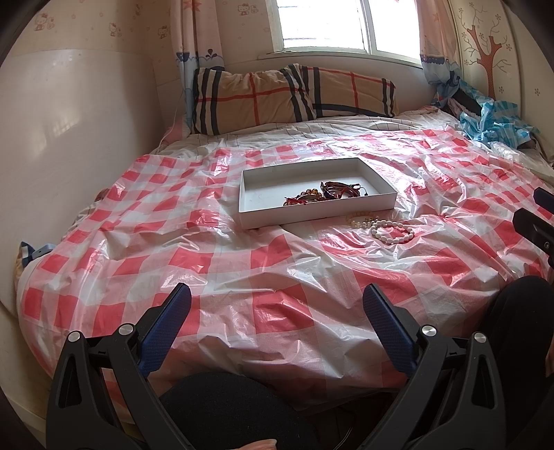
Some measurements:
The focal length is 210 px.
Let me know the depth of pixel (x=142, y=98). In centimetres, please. That's 87 centimetres.
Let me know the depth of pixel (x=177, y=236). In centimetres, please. That's 33 centimetres.
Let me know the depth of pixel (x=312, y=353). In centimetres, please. That's 16 centimetres.
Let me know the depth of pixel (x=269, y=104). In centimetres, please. That's 95 centimetres.
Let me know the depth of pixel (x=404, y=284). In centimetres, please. That's 18 centimetres.
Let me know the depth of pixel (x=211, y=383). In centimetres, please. That's 14 centimetres.
